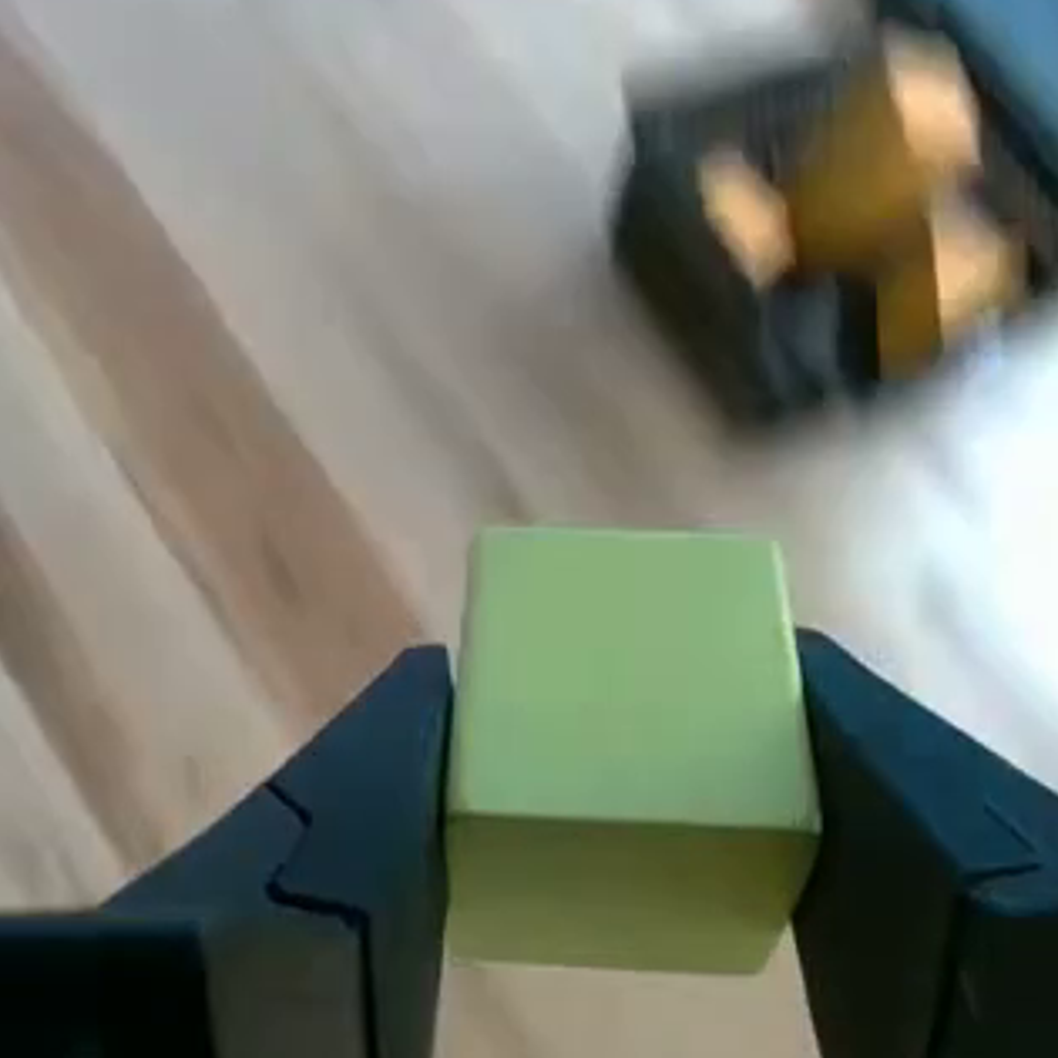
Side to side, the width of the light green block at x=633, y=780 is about 2.8 cm.
